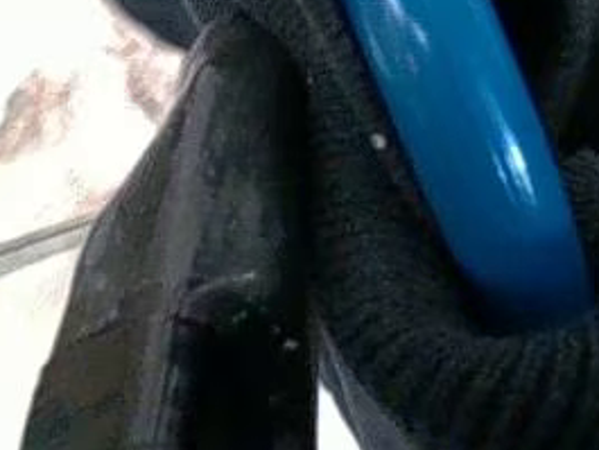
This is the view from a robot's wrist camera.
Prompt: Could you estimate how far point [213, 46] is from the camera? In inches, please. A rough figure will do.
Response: 3 in

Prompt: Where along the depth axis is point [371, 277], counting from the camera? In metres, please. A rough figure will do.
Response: 0.06 m

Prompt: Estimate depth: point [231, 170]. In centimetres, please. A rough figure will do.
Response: 6 cm

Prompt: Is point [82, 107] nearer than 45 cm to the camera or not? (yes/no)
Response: no

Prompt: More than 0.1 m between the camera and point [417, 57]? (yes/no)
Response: no

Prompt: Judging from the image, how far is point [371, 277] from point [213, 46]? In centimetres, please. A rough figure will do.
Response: 3 cm

